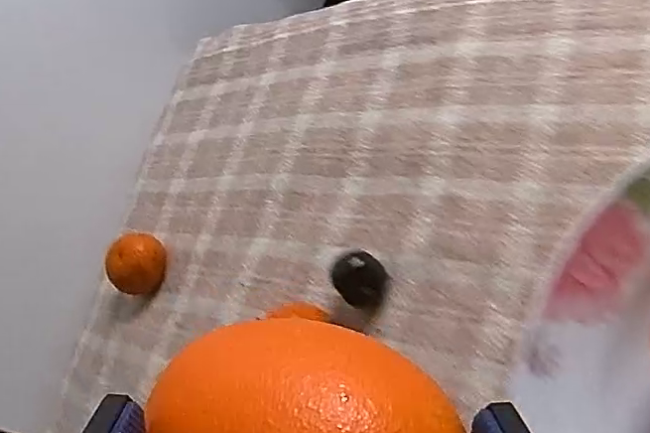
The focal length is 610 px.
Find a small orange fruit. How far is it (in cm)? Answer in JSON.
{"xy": [135, 259], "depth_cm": 36.4}
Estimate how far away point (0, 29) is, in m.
0.38
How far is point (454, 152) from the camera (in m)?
0.27
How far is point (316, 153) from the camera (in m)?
0.33
